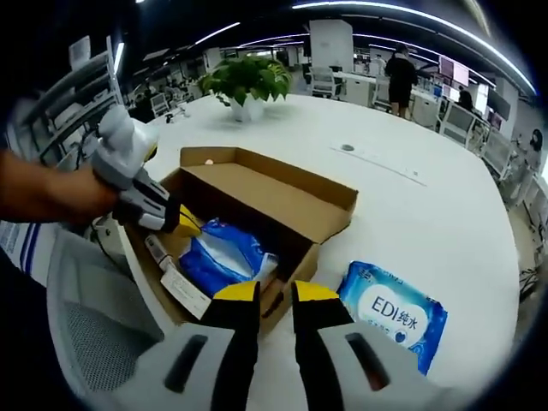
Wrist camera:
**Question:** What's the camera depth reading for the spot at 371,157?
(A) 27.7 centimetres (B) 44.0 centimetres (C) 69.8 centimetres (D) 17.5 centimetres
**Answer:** (B)

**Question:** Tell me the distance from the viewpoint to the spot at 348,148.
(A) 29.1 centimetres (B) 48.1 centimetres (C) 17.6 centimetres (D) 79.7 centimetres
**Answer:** (B)

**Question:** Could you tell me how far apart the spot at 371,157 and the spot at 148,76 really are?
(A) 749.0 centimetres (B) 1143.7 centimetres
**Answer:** (A)

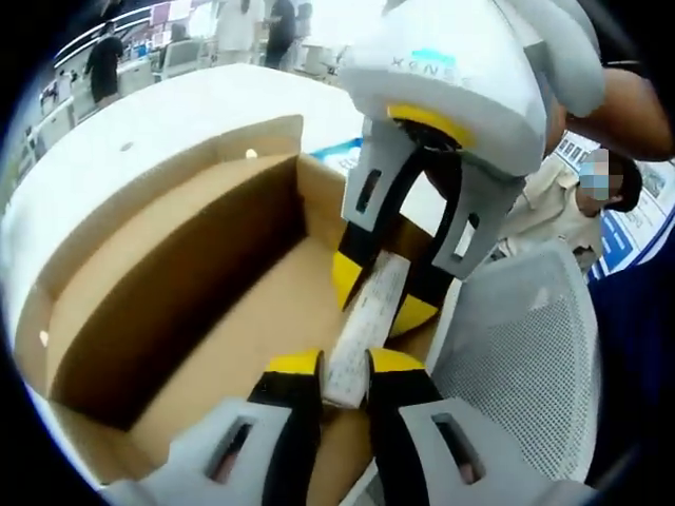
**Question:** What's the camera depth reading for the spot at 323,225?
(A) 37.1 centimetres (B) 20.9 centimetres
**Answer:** (B)

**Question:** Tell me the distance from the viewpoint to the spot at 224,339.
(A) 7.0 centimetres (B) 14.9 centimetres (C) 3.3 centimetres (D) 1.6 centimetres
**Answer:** (B)

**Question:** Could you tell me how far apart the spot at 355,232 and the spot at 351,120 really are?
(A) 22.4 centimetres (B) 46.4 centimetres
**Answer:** (B)

